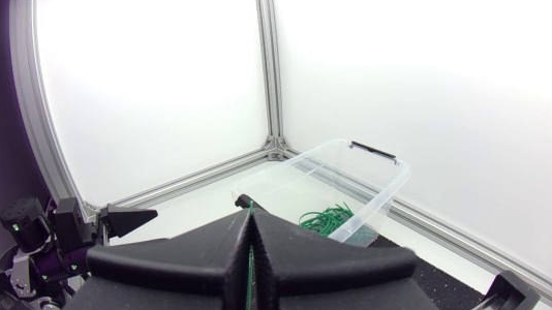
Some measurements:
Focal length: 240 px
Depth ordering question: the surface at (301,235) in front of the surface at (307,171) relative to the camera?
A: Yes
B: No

A

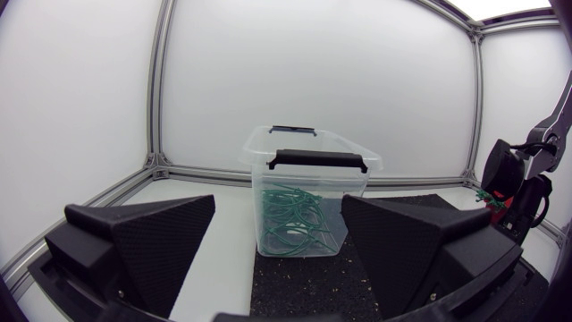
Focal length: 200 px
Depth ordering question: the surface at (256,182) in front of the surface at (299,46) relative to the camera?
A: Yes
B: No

A

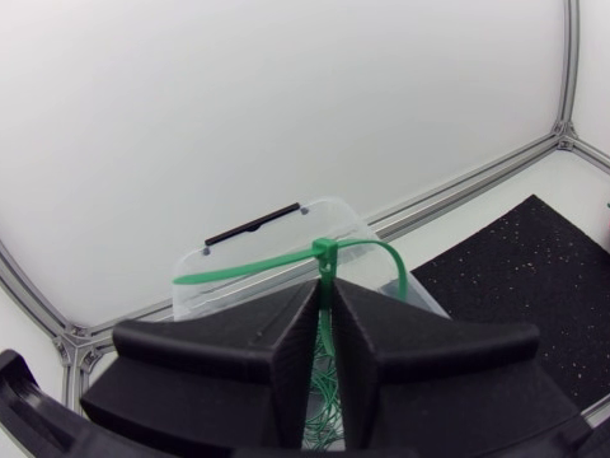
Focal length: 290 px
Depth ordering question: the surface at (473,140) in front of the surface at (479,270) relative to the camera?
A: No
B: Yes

A

